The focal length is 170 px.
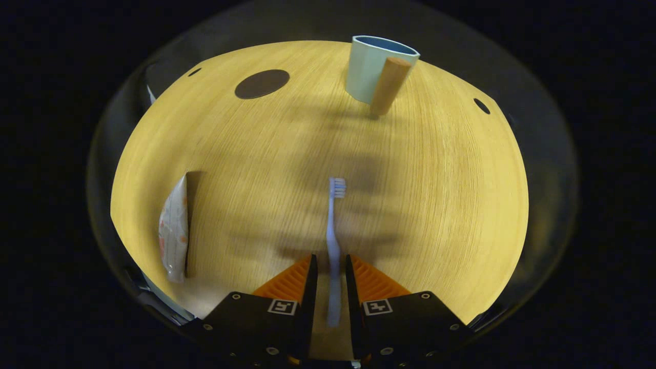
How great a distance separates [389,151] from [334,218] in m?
0.106

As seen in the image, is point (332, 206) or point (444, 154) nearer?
point (332, 206)

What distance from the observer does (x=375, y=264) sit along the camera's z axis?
14.2cm

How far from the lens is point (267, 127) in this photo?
184mm

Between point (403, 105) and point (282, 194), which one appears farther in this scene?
point (403, 105)

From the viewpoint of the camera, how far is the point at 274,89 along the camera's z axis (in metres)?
0.201

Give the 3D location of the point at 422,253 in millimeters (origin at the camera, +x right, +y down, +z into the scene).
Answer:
(102, 80, 146)

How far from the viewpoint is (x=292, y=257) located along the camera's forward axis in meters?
0.144

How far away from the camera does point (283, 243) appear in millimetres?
147

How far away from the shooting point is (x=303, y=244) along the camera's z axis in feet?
0.483

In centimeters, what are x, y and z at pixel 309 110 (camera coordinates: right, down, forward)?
(-2.5, -11.4, 19.0)

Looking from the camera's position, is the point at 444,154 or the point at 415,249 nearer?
the point at 415,249

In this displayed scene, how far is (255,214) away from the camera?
0.511 feet

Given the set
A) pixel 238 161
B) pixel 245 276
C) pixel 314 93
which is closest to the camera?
pixel 245 276

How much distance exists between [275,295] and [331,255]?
7.0 centimetres

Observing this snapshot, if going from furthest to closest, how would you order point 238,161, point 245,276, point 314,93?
1. point 314,93
2. point 238,161
3. point 245,276

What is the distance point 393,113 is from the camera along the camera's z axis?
19.0 cm

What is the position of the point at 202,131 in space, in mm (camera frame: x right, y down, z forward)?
(-198, -101, 185)

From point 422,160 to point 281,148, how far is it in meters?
0.169

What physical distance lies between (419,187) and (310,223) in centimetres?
12.8

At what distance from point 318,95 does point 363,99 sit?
0.208 feet

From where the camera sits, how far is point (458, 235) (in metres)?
0.151

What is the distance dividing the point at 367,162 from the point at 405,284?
15.9 cm
